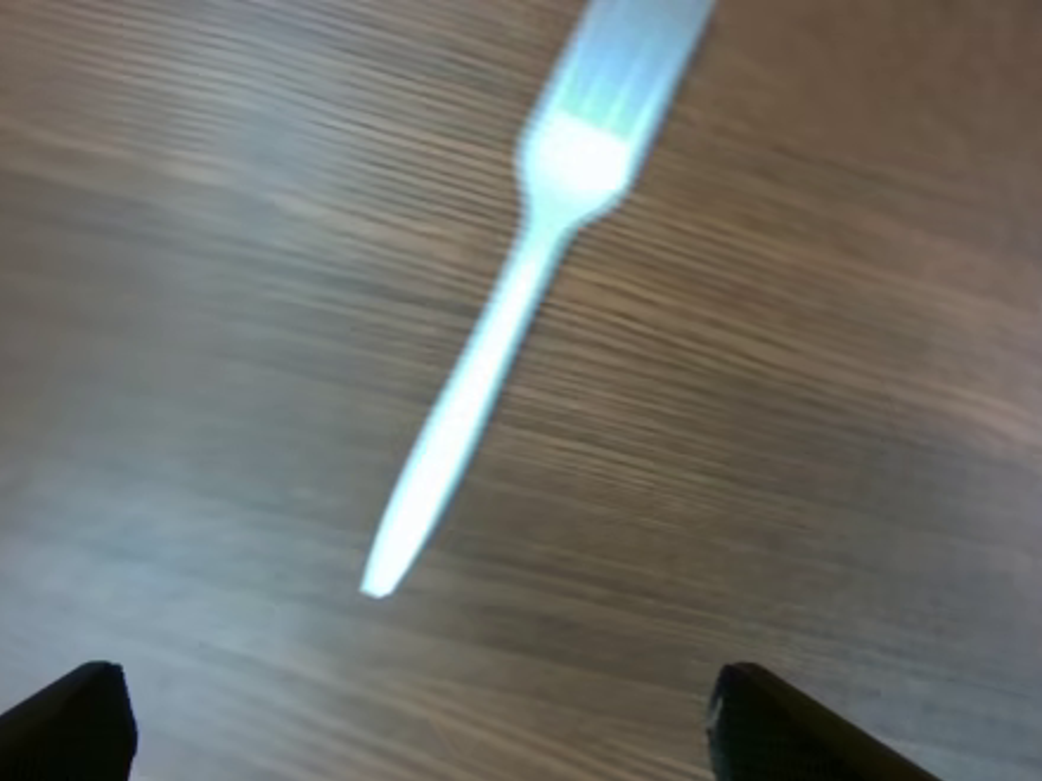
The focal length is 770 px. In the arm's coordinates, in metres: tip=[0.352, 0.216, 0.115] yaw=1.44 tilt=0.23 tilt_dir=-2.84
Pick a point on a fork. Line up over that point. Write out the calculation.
Fork: at (597, 117)
Where the gripper would land: (469, 441)
Gap right in the picture ≈ 0.030 m
Gap up in the picture ≈ 0.086 m
Picture right, in the arm's axes = (cos(yaw), sin(yaw)) = (cos(1.44), sin(1.44)) = (0.130, 0.991)
Picture up, in the arm's axes = (-sin(yaw), cos(yaw)) = (-0.991, 0.130)
Move = gap right × picture right + gap up × picture up = 0.030 × (0.130, 0.991) + 0.086 × (-0.991, 0.130) = (-0.081, 0.041) m
New position = tip + move = (0.352, 0.216) + (-0.081, 0.041) = (0.271, 0.257) m
Length of the move = √((-0.081)² + 0.041²) = 0.091 m
Lined up already (within 0.02 m)? 0.091 ≥ 0.02, so no
